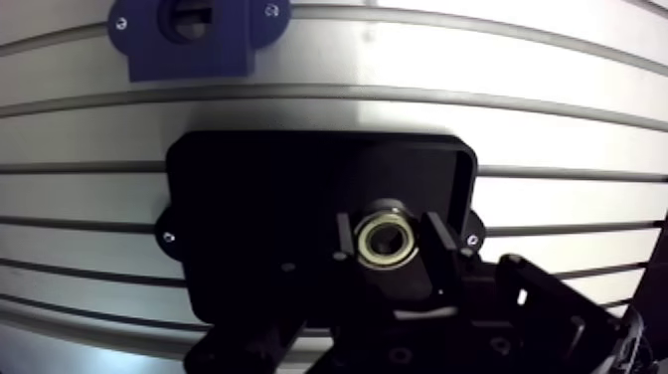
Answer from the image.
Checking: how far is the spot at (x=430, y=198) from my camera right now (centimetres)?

25

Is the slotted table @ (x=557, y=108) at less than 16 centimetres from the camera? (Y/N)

N

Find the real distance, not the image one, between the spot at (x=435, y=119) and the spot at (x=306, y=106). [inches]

3

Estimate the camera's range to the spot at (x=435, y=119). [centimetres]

24

